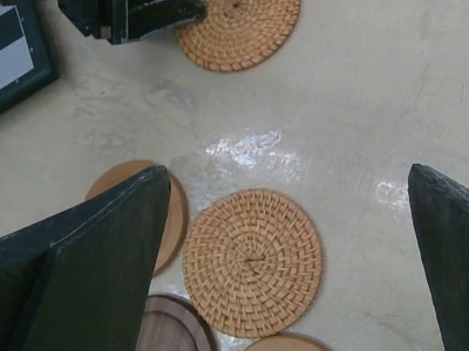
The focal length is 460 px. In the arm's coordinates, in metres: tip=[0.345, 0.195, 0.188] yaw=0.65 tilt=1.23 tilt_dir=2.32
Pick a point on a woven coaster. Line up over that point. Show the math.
Woven coaster: pixel (253, 254)
Going straight down, the gripper lands at: (359, 231)
Gap right in the picture: about -0.072 m
Gap up in the picture: about -0.013 m
Picture right, in the arm's axes = (cos(yaw), sin(yaw)) = (cos(0.65), sin(0.65)) = (0.796, 0.605)
Picture up, in the arm's axes = (-sin(yaw), cos(yaw)) = (-0.605, 0.796)
Move = gap right * picture right + gap up * picture up = -0.072 * (0.796, 0.605) + (-0.013) * (-0.605, 0.796) = (-0.049, -0.054) m
New position = tip + move = (0.345, 0.195) + (-0.049, -0.054) = (0.296, 0.141) m
Length of the move = sqrt((-0.049)^2 + (-0.054)^2) = 0.073 m
Lined up to begin with (within 0.02 m)? 0.073 >= 0.02, so no
